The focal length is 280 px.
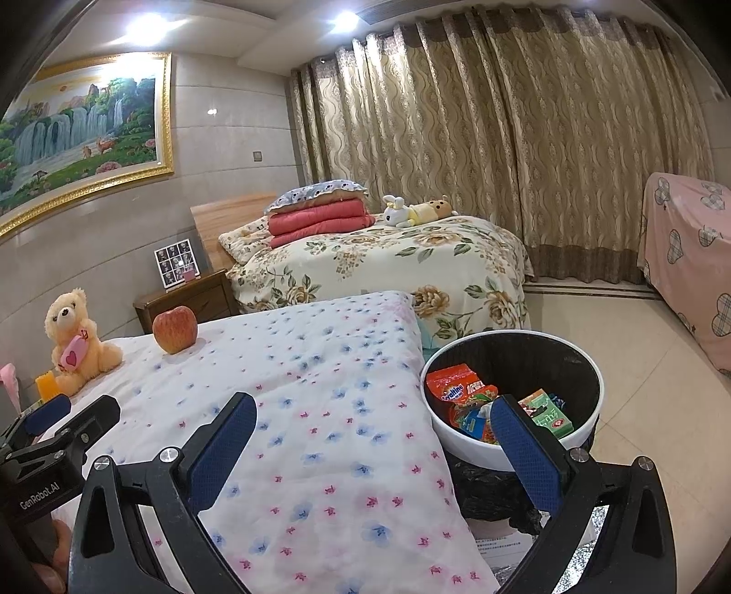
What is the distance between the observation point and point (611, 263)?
1.414m

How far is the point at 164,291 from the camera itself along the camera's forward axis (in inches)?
49.26

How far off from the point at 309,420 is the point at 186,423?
0.141 meters

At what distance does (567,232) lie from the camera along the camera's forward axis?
1.528m

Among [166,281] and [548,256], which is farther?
[548,256]

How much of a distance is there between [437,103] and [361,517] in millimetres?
2256

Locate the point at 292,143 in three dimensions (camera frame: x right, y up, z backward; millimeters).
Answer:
(-746, 1609, -2235)

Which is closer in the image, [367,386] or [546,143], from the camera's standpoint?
[367,386]

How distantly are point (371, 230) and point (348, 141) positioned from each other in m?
1.256

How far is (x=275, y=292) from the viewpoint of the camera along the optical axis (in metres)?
1.322

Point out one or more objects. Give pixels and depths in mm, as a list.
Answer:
- flowered table cover (320, 411): 239 mm
- orange Ovaltine packet (452, 389): 262 mm
- round trash bin (590, 366): 232 mm
- green wrapper (548, 414): 212 mm

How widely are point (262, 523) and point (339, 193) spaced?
4.913ft

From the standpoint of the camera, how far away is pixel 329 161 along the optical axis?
7.054 ft

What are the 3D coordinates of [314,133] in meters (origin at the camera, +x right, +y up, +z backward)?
(-0.505, 1.582, -2.076)

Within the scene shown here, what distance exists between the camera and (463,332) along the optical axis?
2.930 feet

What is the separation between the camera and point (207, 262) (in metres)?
1.513

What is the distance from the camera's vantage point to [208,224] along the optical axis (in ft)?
4.949
